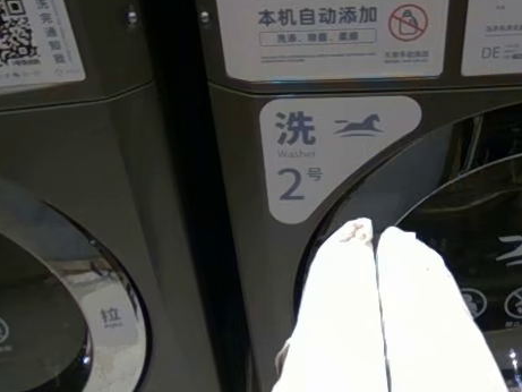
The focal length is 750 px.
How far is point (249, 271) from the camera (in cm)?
88.5
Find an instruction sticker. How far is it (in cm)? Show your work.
Position in the image: (323, 18)
Edges: (218, 21), (446, 17)
Apparent size = √((446 − 218)² + (21 − 17)²) = 228 px
True size ≈ 19.4 cm
Depth = focal length × true size / apparent size = 750 × 19.4 / 228 = 63.8 cm
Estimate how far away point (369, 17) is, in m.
0.631
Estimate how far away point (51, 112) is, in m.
0.698
